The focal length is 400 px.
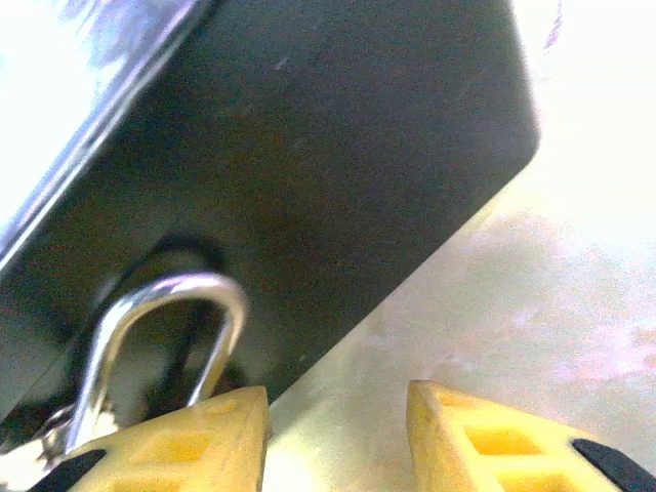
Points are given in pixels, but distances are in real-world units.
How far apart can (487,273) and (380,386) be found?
41mm

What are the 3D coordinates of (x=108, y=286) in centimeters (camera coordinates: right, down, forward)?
(-3.6, 0.6, 6.4)

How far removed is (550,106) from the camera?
0.105 meters

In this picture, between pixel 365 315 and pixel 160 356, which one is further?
pixel 365 315

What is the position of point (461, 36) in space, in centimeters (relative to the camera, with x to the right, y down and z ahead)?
(2.2, -3.5, 6.6)

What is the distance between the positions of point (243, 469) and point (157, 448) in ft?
0.051

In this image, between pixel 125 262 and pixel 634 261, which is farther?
pixel 634 261

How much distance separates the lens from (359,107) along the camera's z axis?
0.214 feet

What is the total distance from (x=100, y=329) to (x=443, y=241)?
80 mm

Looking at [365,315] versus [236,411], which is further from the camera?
[365,315]

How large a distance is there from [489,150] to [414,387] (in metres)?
0.055

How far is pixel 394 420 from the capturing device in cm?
10.1

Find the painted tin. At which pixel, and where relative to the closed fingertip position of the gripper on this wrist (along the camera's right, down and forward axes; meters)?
[308, 154], offset (-0.006, -0.052, -0.027)

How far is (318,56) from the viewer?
0.057 meters

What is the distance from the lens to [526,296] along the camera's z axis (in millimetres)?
94

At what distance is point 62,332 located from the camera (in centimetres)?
6.5

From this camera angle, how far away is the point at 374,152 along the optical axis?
2.87 inches

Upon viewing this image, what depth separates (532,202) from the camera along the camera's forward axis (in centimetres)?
10.0

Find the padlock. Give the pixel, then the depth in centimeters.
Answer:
[179, 286], 6.9 centimeters
